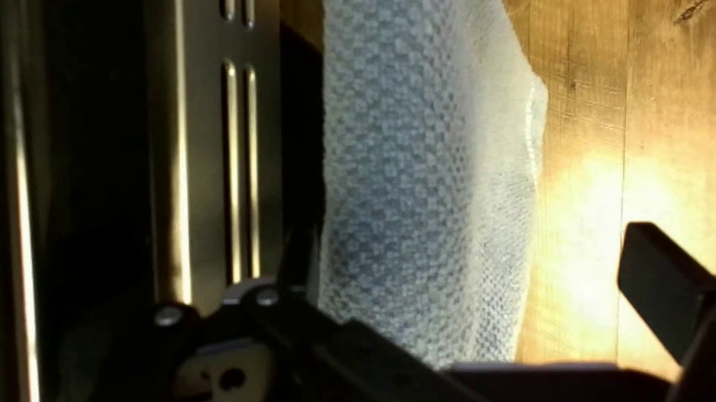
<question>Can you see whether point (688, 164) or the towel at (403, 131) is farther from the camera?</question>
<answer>point (688, 164)</answer>
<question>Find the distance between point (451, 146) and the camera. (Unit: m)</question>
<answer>0.168 metres</answer>
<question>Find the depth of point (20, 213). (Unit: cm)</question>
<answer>11.3 centimetres</answer>
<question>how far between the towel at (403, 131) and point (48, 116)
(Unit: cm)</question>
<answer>8.7 centimetres</answer>
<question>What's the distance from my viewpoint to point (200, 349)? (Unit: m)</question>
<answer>0.109 metres</answer>
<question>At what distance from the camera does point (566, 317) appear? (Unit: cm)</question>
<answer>101.7 centimetres</answer>
